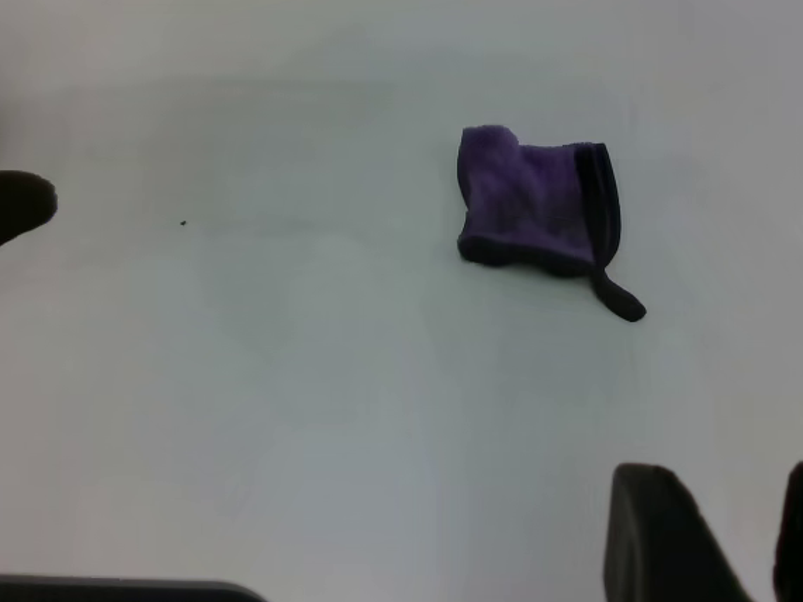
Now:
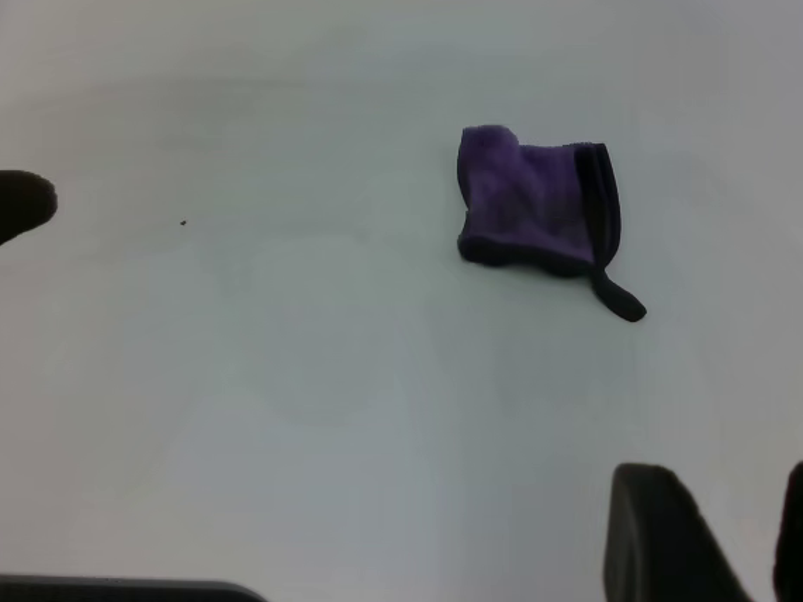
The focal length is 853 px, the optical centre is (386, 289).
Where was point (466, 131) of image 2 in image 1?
[466, 131]
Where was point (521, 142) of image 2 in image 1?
[520, 142]
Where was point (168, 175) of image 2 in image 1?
[167, 175]
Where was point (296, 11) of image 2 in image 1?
[295, 12]
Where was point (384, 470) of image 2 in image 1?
[384, 471]
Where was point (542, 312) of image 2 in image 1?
[541, 313]
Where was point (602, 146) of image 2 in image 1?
[602, 146]
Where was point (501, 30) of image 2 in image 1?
[501, 30]
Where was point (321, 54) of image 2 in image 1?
[321, 54]
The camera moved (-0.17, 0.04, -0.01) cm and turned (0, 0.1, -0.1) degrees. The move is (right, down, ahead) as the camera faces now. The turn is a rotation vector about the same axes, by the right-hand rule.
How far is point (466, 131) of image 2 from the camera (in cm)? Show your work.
In image 1: (466, 131)
Lens distortion: small
Corrected for the turn = (466, 131) rotated by (0, -0.1, 0.1) degrees = (465, 131)
Shift in x = 465 - 466 = -1 px, too small to triangulate
Depth ≈ 60.3 cm
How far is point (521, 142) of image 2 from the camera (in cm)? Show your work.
In image 1: (520, 142)
Lens distortion: small
Corrected for the turn = (520, 142) rotated by (0, -0.1, 0.1) degrees = (519, 142)
Shift in x = 519 - 521 = -2 px, too small to triangulate
Depth ≈ 62.8 cm
